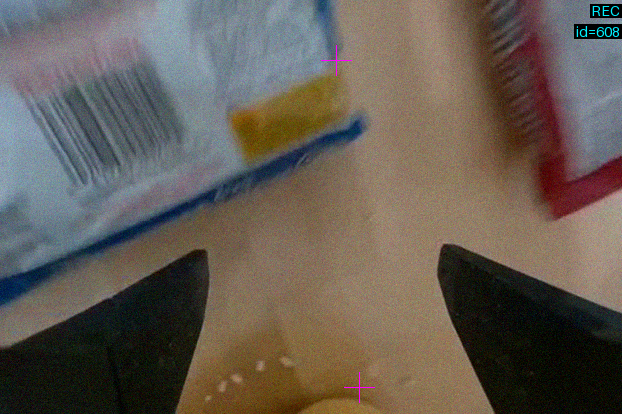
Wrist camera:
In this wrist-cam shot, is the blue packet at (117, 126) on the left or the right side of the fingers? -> left
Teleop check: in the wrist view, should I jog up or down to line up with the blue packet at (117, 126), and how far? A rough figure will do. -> up by 0.04 m
